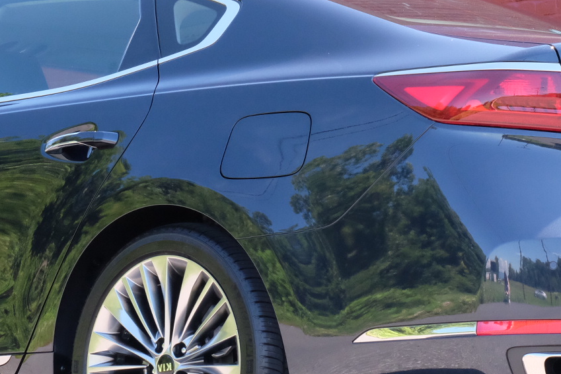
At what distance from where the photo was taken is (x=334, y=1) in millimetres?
3921

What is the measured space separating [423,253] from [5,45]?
174cm

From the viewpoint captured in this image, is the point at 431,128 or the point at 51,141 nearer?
the point at 431,128

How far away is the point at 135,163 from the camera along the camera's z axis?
3.94 meters

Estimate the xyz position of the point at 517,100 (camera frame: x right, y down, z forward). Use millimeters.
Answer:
(550, -202, 3427)

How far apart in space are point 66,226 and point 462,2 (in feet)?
4.38

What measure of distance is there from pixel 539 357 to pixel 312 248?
617 millimetres

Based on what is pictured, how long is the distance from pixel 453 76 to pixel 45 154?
1250 mm

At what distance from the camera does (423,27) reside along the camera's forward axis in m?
3.74

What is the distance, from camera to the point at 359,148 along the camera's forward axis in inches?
140

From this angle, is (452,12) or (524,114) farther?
(452,12)

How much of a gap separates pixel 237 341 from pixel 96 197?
0.58 metres

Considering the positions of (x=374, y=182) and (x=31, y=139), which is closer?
(x=374, y=182)

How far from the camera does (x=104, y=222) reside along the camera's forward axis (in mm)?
3975

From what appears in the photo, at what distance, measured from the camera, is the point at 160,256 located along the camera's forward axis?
3914 mm

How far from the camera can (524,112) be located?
11.2 feet

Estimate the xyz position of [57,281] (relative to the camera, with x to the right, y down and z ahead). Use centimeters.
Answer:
(-60, 25, 406)

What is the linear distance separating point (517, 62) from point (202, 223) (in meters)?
0.96

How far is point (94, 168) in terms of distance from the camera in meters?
4.03

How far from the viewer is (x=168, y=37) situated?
4153 millimetres

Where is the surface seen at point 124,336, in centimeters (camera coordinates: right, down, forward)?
(-41, 40, 399)
